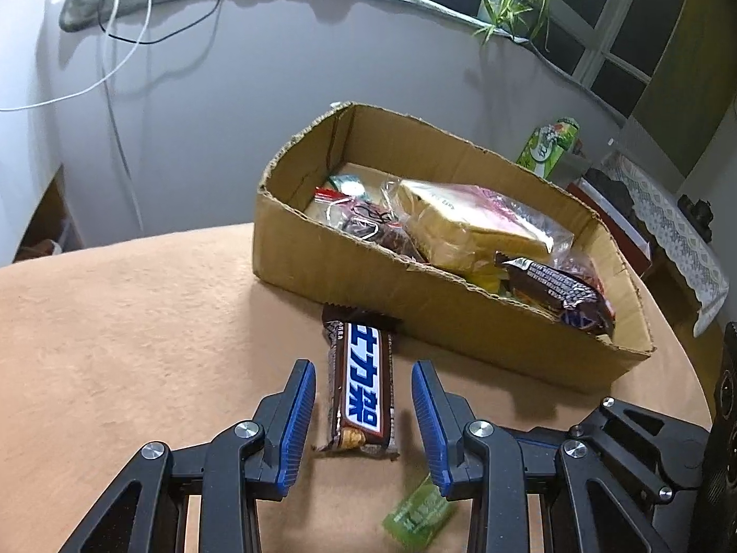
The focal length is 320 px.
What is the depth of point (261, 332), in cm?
15.9
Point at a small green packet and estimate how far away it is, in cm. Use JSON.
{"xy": [423, 513], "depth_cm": 11.7}
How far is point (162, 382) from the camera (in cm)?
12.6
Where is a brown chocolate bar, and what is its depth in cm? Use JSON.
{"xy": [359, 335], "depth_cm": 15.2}
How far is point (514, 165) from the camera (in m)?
0.245
